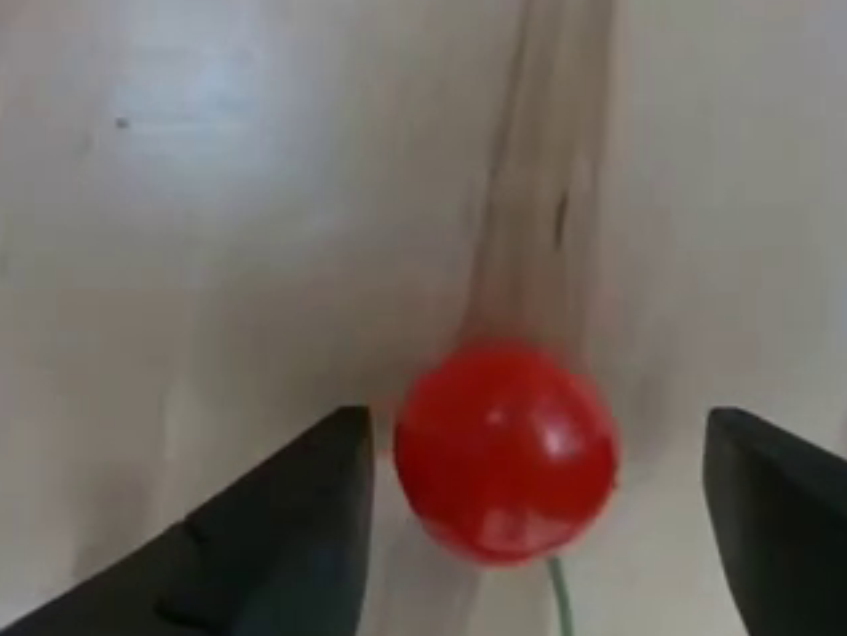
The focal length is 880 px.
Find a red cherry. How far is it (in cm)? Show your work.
Location: (506, 452)
Endpoints: (443, 359), (566, 544)
Apparent size = √((566 − 443)² + (544 − 359)²) = 222 px
Real size ≈ 2.5 cm
Distance = focal length × real size ÷ apparent size = 880 × 2.5 ÷ 222 = 9.9 cm
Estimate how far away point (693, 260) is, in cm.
11.2
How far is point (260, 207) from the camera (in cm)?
10.7
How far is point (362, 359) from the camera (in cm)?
11.2
